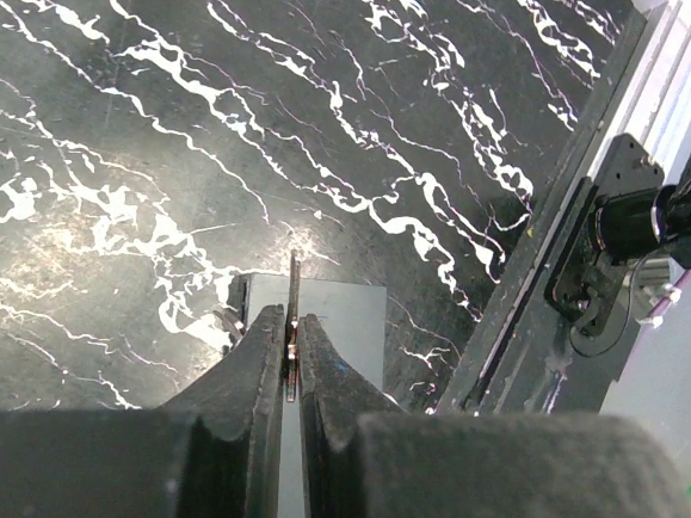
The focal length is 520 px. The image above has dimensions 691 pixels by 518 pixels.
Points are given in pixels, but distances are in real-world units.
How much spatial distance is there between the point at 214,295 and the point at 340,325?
8.5 centimetres

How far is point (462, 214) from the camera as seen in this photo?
434 mm

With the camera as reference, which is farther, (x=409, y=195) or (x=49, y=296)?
(x=409, y=195)

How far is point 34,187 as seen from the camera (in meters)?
0.286

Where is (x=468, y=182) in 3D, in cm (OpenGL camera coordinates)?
(10.1, 6.4, -44.1)

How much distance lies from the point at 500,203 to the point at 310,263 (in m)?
0.187

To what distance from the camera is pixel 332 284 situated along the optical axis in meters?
0.344

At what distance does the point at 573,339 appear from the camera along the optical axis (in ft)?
1.550

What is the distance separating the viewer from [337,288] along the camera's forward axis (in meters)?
0.345

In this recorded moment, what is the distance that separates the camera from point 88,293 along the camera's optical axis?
29.5 cm

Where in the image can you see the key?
(294, 283)

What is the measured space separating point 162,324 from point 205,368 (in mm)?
40

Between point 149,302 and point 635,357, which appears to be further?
point 635,357

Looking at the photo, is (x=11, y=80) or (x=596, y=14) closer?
(x=11, y=80)

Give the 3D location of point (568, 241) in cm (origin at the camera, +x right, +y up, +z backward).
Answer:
(19.9, 1.6, -48.3)

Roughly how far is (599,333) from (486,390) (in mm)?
132

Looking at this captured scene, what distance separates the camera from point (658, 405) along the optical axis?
52.3cm

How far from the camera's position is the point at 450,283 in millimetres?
421
